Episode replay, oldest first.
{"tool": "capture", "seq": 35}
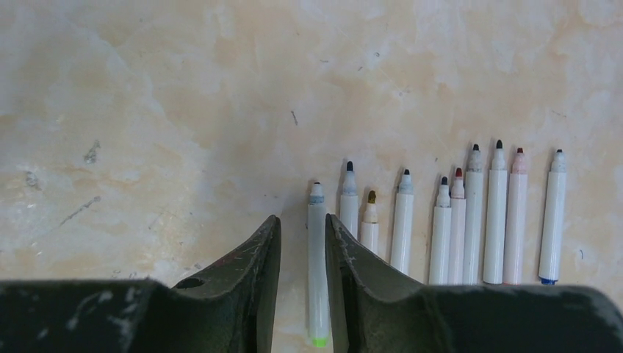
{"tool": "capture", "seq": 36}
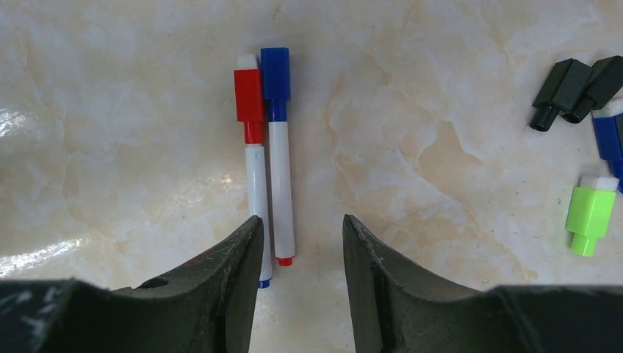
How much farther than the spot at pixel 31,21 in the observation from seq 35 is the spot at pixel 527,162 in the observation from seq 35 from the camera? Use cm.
~6.5 cm

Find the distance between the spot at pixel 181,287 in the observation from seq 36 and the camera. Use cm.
~6.8 cm

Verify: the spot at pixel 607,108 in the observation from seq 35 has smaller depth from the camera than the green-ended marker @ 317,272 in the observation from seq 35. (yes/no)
no

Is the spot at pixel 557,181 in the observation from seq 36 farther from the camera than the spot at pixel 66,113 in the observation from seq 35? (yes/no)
yes

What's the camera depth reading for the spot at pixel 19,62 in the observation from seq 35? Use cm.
~12.8 cm

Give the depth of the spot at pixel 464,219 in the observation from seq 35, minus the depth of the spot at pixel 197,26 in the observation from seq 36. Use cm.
2.6 cm

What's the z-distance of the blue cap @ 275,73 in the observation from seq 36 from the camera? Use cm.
~14.1 cm

